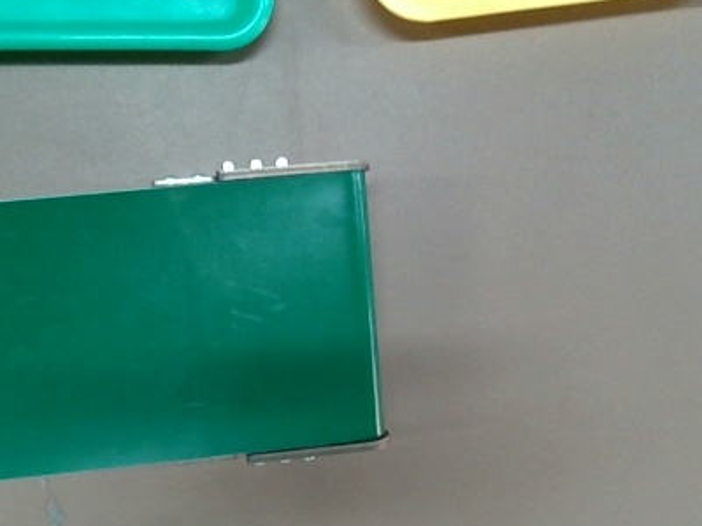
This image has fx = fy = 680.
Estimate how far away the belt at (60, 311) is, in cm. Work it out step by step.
True span: about 14.6 cm
Endpoints: (50, 198), (76, 470)
Span in the image = sqrt((76 - 50)^2 + (470 - 198)^2) = 273 px
Distance from the camera = focal length * true span / span in the image = 680 * 14.6 / 273 = 36.4 cm
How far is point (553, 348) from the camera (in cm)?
45.5
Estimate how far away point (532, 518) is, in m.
0.472
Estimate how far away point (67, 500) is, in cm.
44.2
